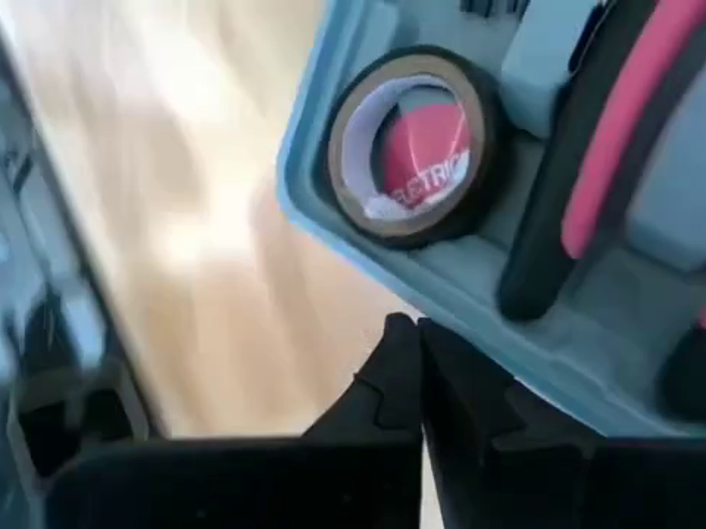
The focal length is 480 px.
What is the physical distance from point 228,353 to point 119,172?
90 millimetres

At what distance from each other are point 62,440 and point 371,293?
15.1 centimetres

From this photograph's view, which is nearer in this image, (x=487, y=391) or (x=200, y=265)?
(x=487, y=391)

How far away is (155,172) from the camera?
0.188 m

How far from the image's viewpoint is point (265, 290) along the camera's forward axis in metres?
0.164

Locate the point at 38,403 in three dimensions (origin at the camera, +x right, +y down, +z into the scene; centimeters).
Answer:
(-12.9, 5.7, 20.3)

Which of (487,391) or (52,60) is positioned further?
(52,60)

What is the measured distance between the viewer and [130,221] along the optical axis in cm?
20.3

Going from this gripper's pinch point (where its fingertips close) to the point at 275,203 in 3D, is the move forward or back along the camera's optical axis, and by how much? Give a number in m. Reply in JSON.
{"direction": "forward", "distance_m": 0.047}

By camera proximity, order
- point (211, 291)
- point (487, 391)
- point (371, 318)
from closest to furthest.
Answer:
point (487, 391) → point (371, 318) → point (211, 291)

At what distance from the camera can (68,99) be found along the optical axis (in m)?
0.217

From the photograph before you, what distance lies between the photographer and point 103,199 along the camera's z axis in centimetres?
21.2

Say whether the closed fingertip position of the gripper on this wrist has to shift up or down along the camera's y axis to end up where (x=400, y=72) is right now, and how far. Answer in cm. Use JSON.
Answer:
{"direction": "up", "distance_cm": 6.1}

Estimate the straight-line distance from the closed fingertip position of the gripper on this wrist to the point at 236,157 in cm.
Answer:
9.5

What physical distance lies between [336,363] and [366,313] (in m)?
0.021

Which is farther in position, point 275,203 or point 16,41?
point 16,41

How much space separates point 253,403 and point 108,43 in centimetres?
15.2

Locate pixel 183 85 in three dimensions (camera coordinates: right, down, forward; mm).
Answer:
(-60, -63, 173)

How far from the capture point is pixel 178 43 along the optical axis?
171mm

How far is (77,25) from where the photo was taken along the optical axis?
20.5 cm

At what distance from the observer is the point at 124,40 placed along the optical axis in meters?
0.188

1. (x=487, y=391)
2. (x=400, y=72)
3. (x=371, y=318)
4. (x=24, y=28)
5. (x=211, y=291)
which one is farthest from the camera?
(x=24, y=28)

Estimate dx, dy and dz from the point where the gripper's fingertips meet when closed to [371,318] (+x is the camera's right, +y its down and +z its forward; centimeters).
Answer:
(-1.2, -0.3, 3.1)

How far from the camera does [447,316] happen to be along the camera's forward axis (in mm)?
101

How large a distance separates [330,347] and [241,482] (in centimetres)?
11.4

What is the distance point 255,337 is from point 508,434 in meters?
0.123

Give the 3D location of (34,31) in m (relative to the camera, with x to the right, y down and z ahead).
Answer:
(-0.145, -0.106, 0.225)
